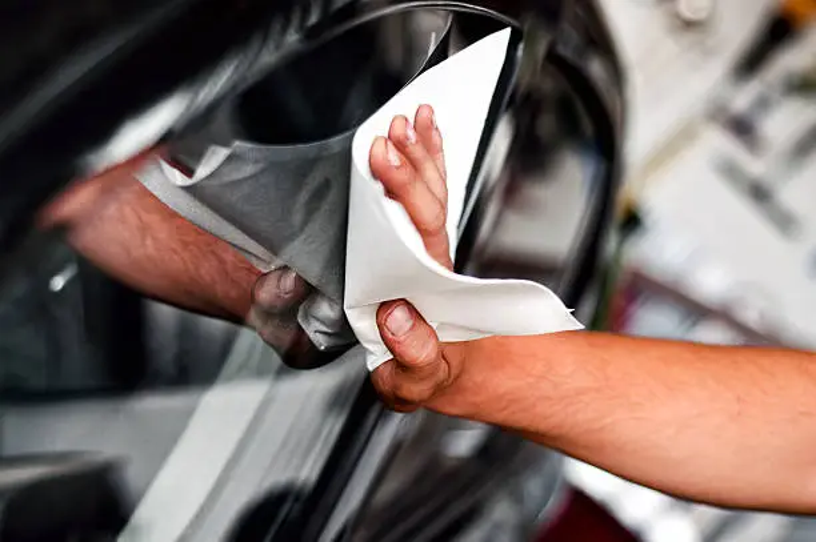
The distance from the camera to the white paper towel at <400, 241> comes out to 102.1 cm.
